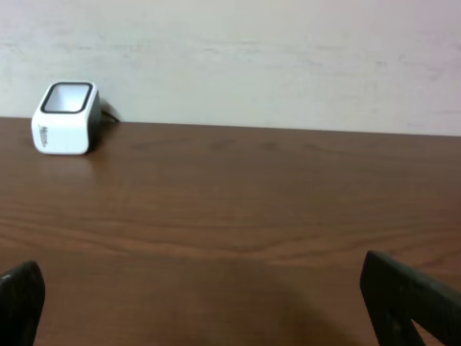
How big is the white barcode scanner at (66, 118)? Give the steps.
Actual size ≈ 10.5 cm
Edge pixels: (33, 118), (100, 118)
Size in the image = 100 - 33 = 67 px
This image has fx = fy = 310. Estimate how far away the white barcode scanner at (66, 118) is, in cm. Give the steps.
Depth = focal length × actual size / size in the image = 310 × 10.5 / 67 = 48.6 cm
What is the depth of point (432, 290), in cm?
6.8
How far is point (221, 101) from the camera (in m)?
0.587
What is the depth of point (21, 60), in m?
0.571
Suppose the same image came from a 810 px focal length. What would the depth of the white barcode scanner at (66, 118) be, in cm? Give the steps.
Depth = focal length × actual size / size in the image = 810 × 10.5 / 67 = 126.9 cm
